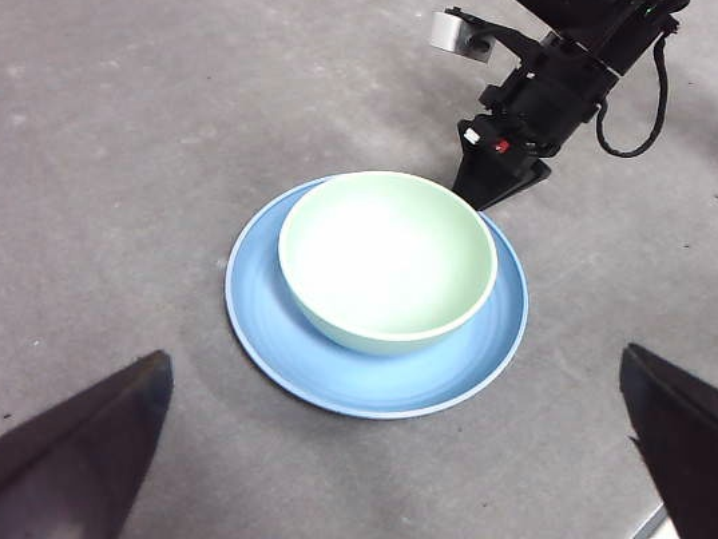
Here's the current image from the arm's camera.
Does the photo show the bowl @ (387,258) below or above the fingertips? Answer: above
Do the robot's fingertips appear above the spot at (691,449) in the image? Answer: yes
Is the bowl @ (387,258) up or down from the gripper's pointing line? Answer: down
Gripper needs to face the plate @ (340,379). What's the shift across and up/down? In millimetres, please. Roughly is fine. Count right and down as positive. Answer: [-37, +149]
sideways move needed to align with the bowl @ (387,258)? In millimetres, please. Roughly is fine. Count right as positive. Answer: -9
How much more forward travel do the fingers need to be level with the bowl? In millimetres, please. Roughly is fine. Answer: 279
